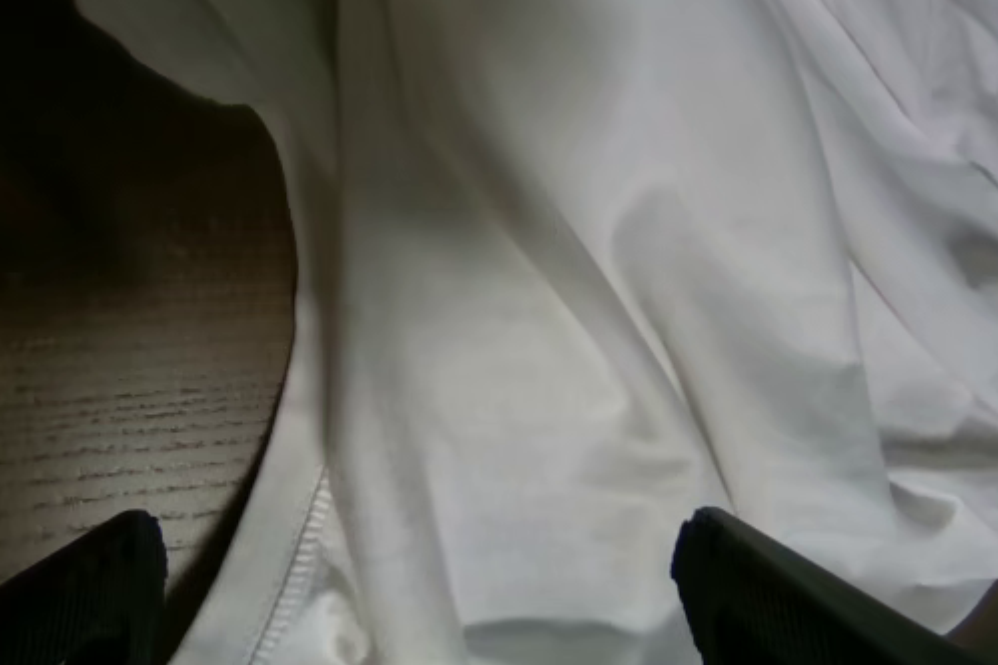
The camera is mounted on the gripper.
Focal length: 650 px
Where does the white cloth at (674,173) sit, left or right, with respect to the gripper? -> right
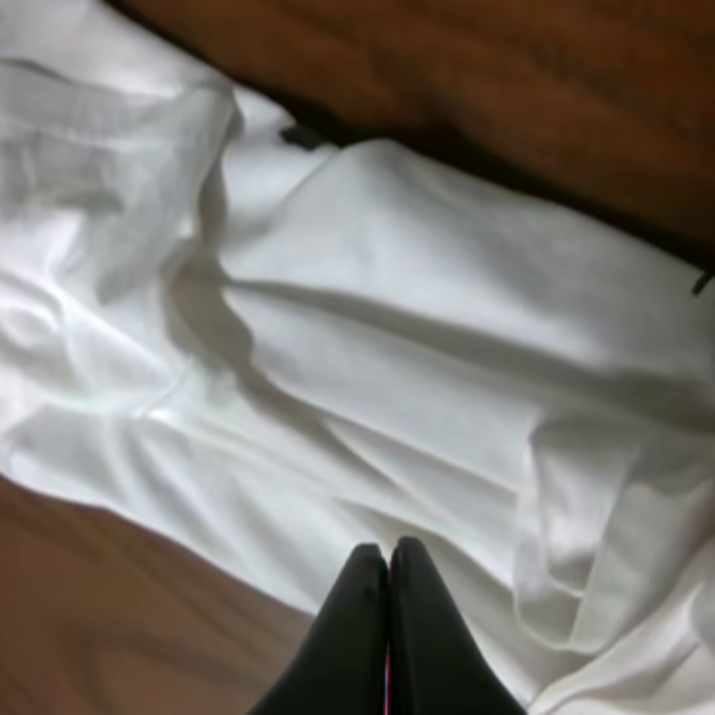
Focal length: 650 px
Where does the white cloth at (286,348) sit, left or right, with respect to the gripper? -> left
